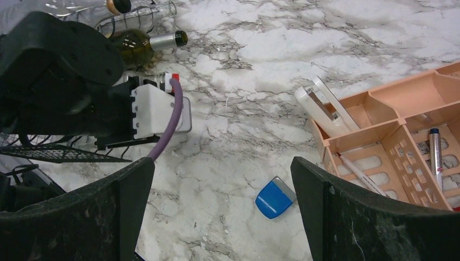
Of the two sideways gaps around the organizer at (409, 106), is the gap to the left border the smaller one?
no
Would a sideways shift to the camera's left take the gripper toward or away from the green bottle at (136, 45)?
toward
